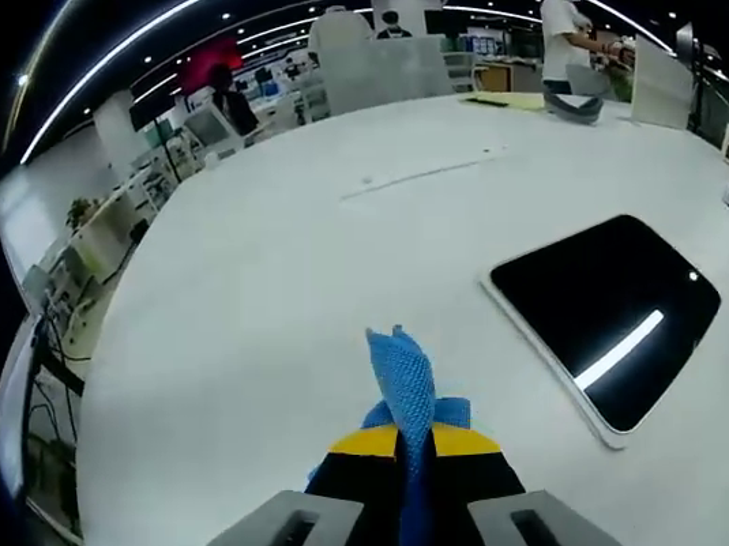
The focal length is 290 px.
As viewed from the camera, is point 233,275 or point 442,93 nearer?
point 233,275

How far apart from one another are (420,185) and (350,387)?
0.262m

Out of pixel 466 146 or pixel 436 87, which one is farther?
pixel 436 87

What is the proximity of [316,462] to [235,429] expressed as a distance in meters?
0.068

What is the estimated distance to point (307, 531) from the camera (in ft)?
0.154

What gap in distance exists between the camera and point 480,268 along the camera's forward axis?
0.724 feet

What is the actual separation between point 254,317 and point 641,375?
1.001ft

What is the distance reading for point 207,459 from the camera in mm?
151

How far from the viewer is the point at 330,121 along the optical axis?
0.778 metres

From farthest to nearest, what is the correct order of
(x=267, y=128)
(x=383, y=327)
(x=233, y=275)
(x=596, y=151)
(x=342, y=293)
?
1. (x=267, y=128)
2. (x=596, y=151)
3. (x=233, y=275)
4. (x=342, y=293)
5. (x=383, y=327)

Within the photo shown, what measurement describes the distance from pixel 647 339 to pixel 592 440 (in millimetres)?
92

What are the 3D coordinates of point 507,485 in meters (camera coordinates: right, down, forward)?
(0.036, 0.055, 0.053)

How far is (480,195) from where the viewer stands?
0.993ft

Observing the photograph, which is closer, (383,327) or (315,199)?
(383,327)

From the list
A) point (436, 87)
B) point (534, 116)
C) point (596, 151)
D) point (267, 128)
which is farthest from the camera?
point (267, 128)

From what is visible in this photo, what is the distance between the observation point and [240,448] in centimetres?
15.5

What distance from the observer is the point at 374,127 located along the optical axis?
614 millimetres

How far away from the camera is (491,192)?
303 mm

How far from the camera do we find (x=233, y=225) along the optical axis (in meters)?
0.393

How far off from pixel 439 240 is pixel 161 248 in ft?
1.589

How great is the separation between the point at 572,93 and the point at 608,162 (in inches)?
43.83

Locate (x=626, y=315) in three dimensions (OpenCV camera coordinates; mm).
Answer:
(191, 27, 146)

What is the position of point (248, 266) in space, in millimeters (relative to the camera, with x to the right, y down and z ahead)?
(-129, -9, 303)
